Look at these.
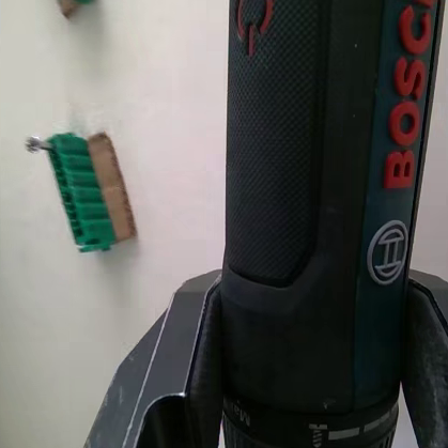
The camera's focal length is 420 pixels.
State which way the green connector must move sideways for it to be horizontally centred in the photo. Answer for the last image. right
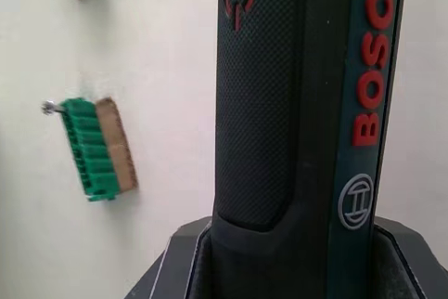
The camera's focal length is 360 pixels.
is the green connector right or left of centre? left
